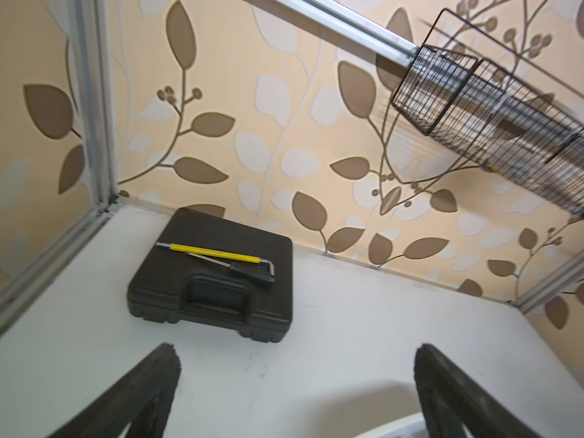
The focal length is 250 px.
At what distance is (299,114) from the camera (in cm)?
45.3

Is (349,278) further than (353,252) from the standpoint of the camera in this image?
No

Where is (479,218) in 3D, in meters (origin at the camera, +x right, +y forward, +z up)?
(0.459, 0.587, 0.001)

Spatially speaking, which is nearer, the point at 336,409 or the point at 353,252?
the point at 336,409

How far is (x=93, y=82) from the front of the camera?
0.400m

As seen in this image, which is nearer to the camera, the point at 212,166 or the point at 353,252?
the point at 212,166

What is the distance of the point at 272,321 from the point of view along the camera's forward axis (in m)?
0.359

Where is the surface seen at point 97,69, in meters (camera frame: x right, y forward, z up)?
(-0.309, 0.394, 0.222)

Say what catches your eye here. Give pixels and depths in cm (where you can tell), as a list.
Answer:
- black hard case (213,280): 37.3 cm
- storage box (398,424)

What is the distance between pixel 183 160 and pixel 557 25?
0.687m

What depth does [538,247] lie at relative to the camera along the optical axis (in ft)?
2.104

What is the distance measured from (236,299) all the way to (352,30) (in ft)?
1.389

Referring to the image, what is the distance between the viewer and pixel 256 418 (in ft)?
1.035

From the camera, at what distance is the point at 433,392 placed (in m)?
0.081

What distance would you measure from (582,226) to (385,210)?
52.2cm

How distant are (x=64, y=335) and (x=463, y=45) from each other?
2.302 ft

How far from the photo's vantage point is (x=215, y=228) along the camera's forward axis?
0.445 meters

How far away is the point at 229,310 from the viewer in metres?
0.373
